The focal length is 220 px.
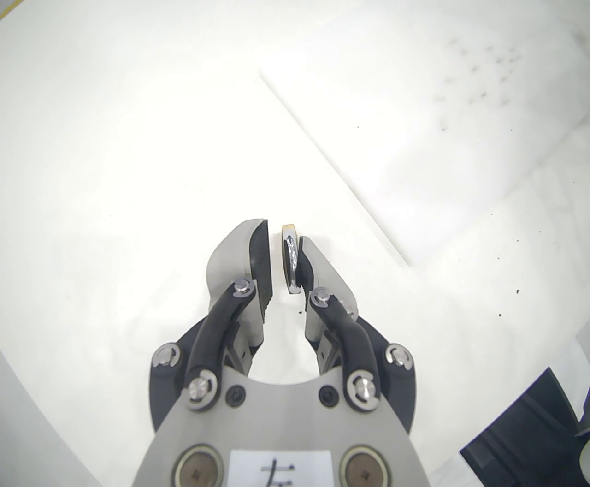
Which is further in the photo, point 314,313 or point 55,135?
point 55,135

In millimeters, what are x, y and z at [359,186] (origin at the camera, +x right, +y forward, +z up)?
(59, 177, 47)

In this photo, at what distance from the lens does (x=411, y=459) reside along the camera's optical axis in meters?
0.05

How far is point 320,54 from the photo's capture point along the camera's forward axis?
0.17 meters

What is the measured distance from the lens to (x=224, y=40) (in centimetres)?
17.5

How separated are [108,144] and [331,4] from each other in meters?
0.22

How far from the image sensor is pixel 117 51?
6.85 inches

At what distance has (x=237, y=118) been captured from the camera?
0.574 ft

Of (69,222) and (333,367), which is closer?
(333,367)

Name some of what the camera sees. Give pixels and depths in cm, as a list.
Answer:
- small metal padlock (290, 263): 12.5 cm

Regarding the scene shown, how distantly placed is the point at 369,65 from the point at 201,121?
14.6 cm

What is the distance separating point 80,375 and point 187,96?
9.98 inches

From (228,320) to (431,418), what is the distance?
22.3cm

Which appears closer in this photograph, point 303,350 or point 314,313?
point 314,313

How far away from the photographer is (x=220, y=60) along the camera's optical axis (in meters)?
0.17

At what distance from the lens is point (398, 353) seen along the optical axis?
7.4cm

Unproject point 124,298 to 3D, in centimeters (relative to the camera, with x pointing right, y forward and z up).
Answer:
(-13.3, 17.6, -4.5)

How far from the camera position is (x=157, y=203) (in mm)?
175
